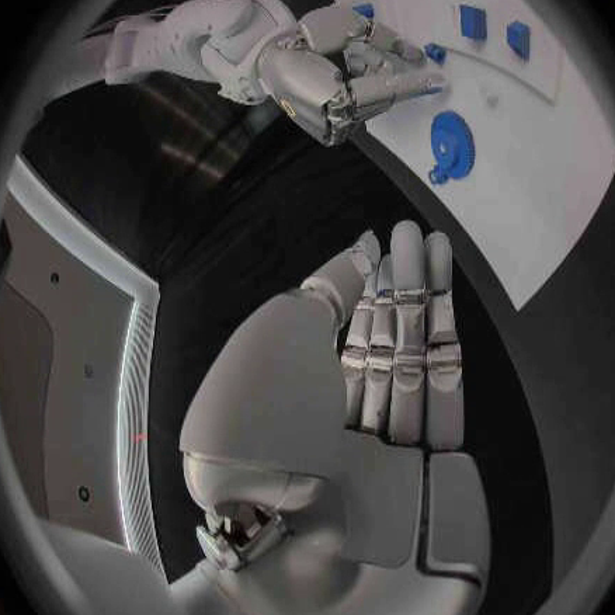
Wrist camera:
gear position in the image ... (451, 145)
Euclidean the spot at (216, 256)–the spot at (190, 250) ... 45.7 centimetres.
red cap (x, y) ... Not visible.
the spot at (155, 386) distance from lens ... 108.1 centimetres.
